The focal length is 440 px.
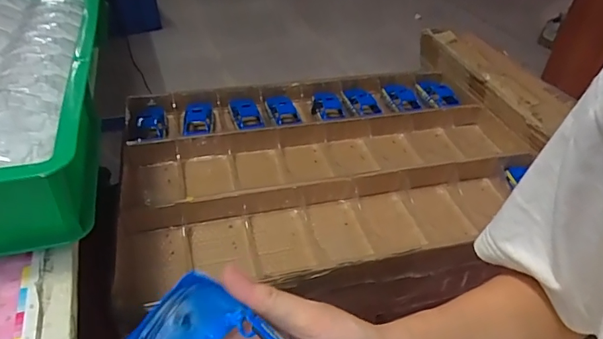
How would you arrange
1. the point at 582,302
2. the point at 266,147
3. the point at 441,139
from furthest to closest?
the point at 441,139 > the point at 266,147 > the point at 582,302

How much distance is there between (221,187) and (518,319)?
1.551ft

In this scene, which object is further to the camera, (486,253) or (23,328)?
(486,253)

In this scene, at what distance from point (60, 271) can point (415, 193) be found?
1.713ft

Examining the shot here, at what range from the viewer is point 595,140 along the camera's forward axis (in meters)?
0.263

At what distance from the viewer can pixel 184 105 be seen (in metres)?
0.806

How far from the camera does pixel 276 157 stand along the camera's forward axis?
747mm

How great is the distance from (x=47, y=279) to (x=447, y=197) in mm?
570

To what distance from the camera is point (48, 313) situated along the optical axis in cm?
29.5

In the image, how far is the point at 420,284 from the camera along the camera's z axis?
1.909 feet

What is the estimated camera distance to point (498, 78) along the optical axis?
82.5 cm

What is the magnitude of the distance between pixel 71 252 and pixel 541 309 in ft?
1.197

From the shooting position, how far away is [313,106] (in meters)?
0.858

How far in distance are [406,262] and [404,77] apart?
20.49 inches

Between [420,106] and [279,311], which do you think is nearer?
[279,311]

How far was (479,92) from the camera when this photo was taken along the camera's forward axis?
2.956 feet

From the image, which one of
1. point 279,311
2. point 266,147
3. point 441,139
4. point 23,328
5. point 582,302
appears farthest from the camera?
point 441,139

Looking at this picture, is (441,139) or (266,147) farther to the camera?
(441,139)

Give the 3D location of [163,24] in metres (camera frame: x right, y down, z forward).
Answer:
(-0.721, -0.760, 2.277)

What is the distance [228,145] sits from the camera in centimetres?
72.5

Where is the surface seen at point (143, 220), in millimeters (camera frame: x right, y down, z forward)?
(-217, 69, 595)

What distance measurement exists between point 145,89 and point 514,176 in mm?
1281

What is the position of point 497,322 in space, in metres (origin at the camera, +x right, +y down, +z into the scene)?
(0.141, 0.109, 0.313)
